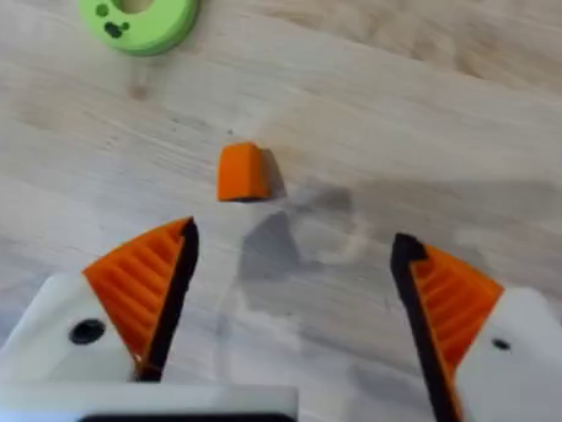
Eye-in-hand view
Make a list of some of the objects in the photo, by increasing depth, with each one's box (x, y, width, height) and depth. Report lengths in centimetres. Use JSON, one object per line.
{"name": "orange block", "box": [218, 143, 53, 59], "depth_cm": 28.7}
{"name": "green plastic ring", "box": [79, 0, 120, 55], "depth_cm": 33.2}

